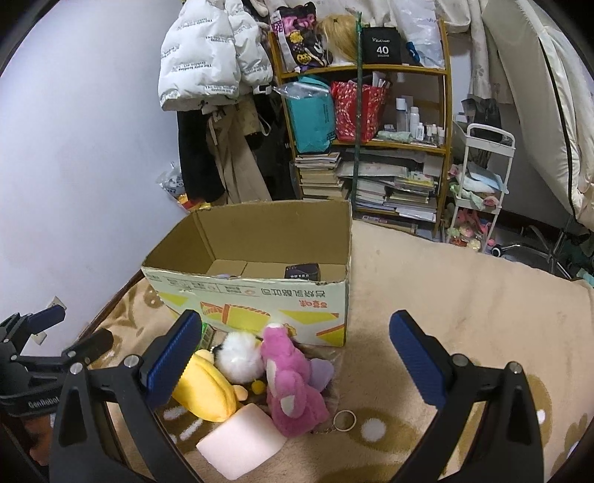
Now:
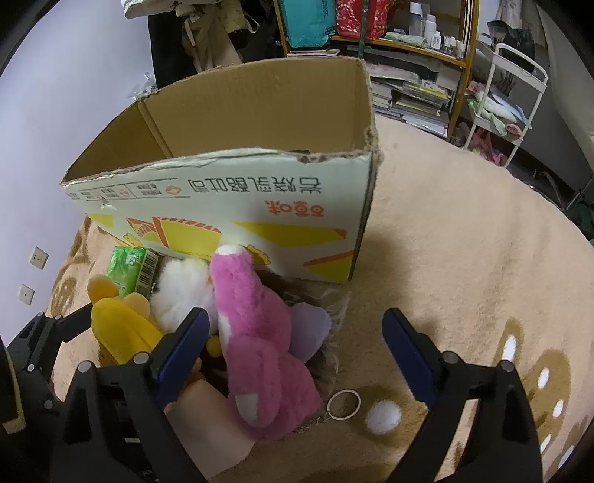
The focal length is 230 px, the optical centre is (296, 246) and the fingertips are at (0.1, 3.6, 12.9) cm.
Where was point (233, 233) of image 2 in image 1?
[277, 316]
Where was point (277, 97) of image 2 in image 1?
[296, 225]
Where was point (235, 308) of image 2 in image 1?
[279, 355]
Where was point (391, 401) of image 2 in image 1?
[378, 418]
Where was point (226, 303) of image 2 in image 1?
[274, 352]
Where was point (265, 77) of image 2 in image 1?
[288, 211]
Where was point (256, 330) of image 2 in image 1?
[292, 367]
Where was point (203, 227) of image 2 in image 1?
[260, 312]
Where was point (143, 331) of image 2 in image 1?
[213, 372]
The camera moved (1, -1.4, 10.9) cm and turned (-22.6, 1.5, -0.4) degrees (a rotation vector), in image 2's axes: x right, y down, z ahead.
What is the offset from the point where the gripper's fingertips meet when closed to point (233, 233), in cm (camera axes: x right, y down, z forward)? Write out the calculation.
Match in image 1: (277, 316)
Lens distortion: small
Without the rotation = (277, 316) rotated by (22.6, -1.5, 0.4) degrees = (272, 223)
Parallax in x = 272 - 233 = 39 px
Pixels from centre = 272 - 296 = -24 px
Depth = (focal length * move right - pixels from centre * move ahead) / parallax = (230 * 1 - (-24) * 10.9) / 39 = (230 - (-261.6)) / 39 = 491.6 / 39 = 12.6 cm
Right of the camera = (x - centre x) * depth / focal length = (233 - 296) * 12.6 / 230 = -3.5 cm
Down from the camera = (y - centre y) * depth / focal length = (233 - 246) * 12.6 / 230 = -0.7 cm
From the fingertips = (right, down, depth) - fingertips = (-3.5, -0.7, 12.6) - (0.1, 3.6, 12.9) = (-3.6, -4.3, -0.3) cm
Between the fingers? no
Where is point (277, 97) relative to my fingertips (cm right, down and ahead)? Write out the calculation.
Match in image 1: (296, 225)
Lens distortion: too large to triangulate
Depth by eye: about 17.7 cm
Right of the camera: about -1.7 cm
Down from the camera: about -13.6 cm
From the fingertips = (right, down, depth) - fingertips = (-1.7, -13.6, 17.7) - (0.1, 3.6, 12.9) = (-1.8, -17.2, 4.8) cm
Between the fingers? no
